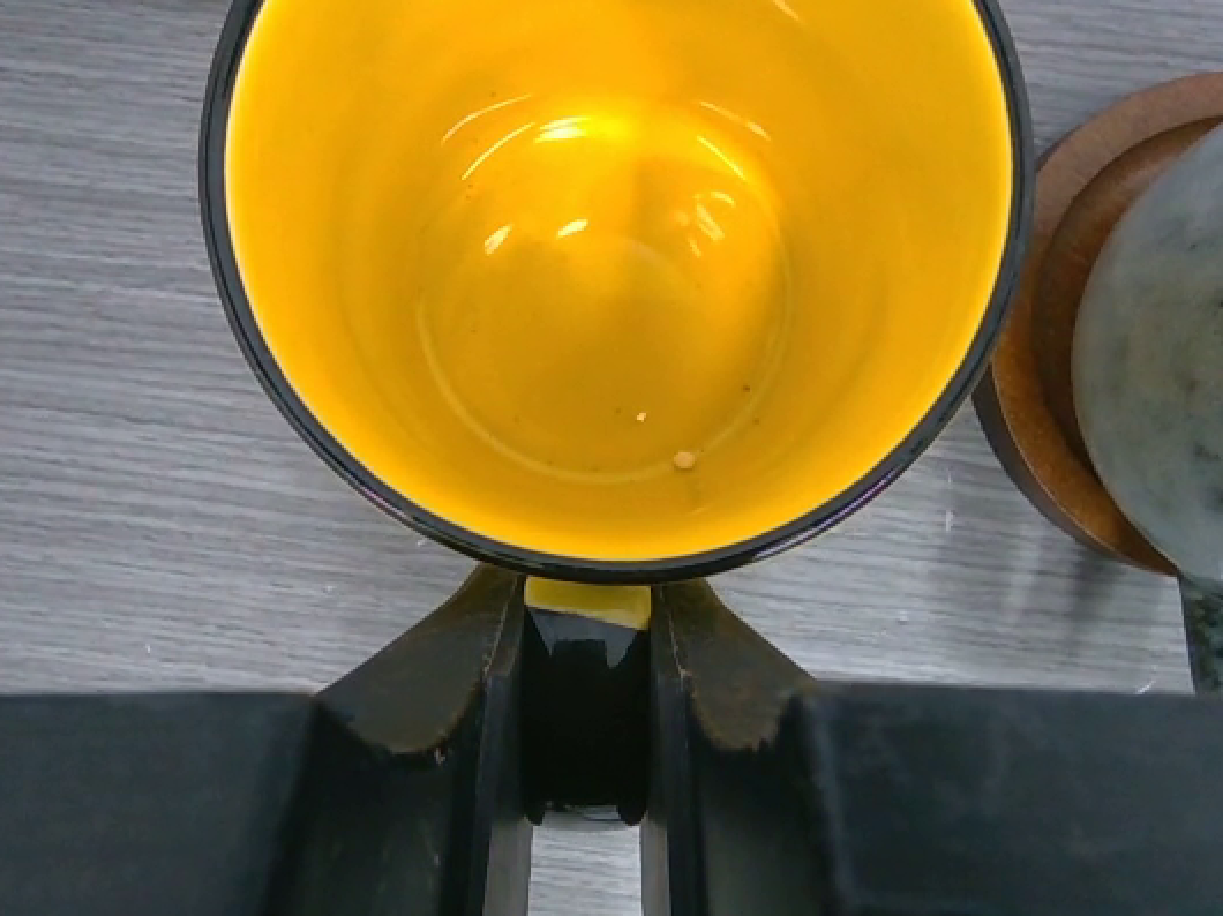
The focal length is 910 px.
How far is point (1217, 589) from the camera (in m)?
0.160
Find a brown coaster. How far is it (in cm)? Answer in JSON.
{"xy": [1106, 164], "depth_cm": 18.9}
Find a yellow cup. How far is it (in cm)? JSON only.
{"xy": [619, 199], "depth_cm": 14.8}
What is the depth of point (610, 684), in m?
0.108
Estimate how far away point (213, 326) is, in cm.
20.1
